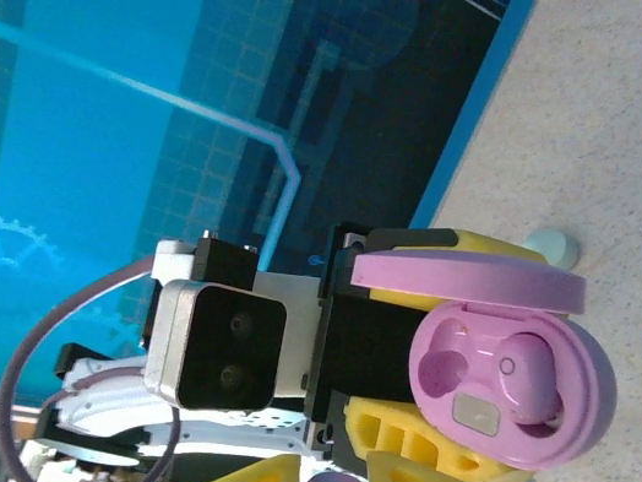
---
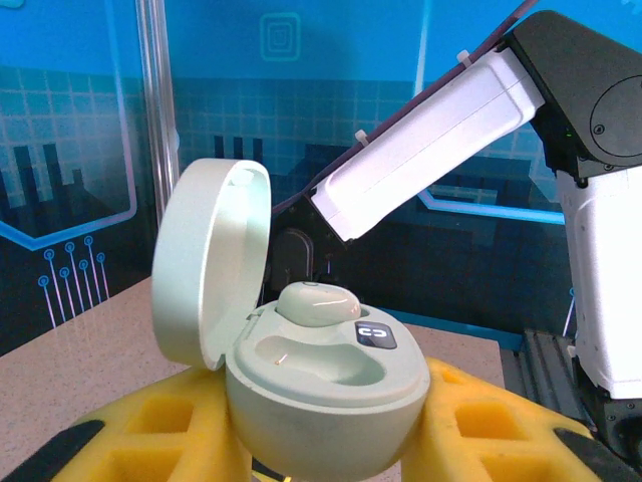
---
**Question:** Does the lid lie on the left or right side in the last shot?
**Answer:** left

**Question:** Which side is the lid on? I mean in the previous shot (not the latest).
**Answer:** right

